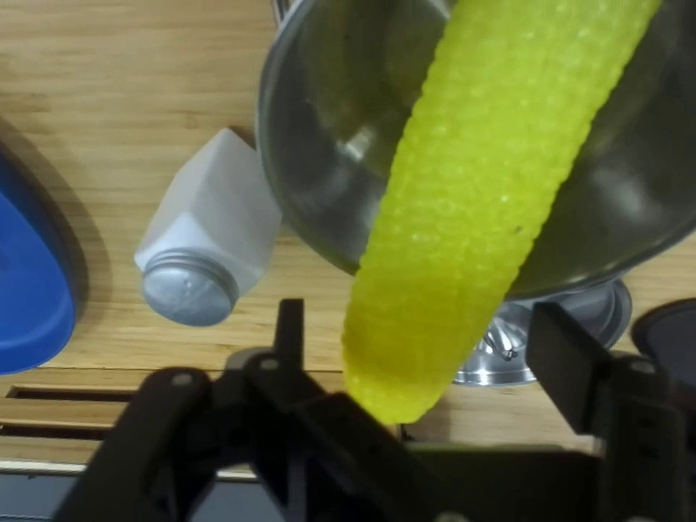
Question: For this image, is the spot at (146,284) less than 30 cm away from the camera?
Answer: yes

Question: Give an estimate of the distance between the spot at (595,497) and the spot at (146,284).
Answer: 13.8 cm

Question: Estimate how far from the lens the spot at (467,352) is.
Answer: 15.5 cm

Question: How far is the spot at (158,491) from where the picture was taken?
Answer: 8.4 cm

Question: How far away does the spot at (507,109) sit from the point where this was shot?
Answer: 12.3 cm

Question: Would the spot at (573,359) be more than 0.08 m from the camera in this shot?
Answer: yes

